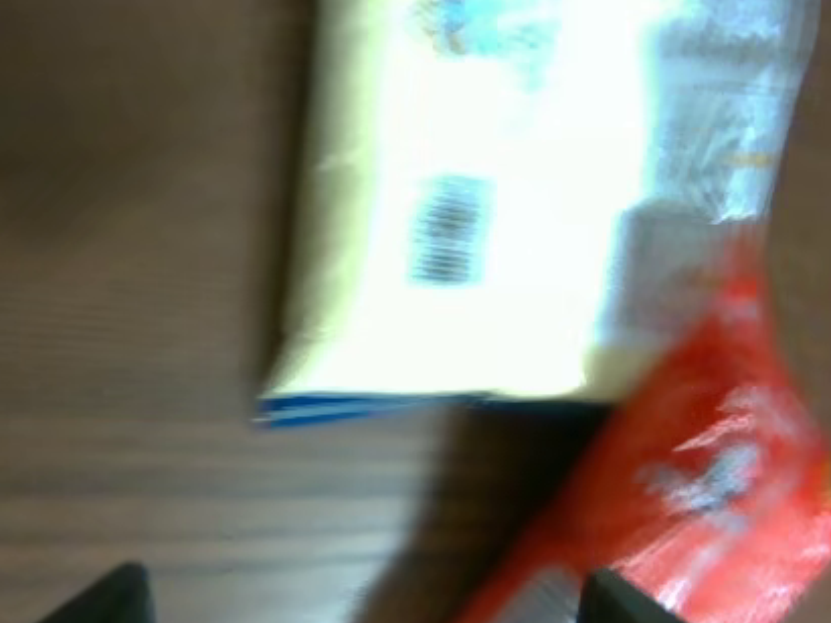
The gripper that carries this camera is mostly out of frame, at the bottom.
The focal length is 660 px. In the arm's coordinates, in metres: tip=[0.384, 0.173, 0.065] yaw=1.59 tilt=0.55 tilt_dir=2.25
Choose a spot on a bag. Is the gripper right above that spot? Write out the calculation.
Bag: at (702, 506)
Going straight down, the gripper lands at: (229, 473)
Offset right in the image ~ 0.111 m
Offset up in the image ~ -0.010 m
Image right, in the arm's axes = (cos(yaw), sin(yaw)) = (cos(1.59), sin(1.59)) = (-0.019, 1.000)
Image up, in the arm's axes = (-sin(yaw), cos(yaw)) = (-1.000, -0.019)
Move = offset right * image right + offset up * image up = 0.111 * (-0.019, 1.000) + (-0.010) * (-1.000, -0.019) = (0.008, 0.111) m
Goal = tip + move = (0.384, 0.173) + (0.008, 0.111) = (0.392, 0.284) m
Distance to move = sqrt(0.008**2 + 0.111**2) = 0.111 m
Lined up (within 0.02 m)? 0.111 >= 0.02, so no
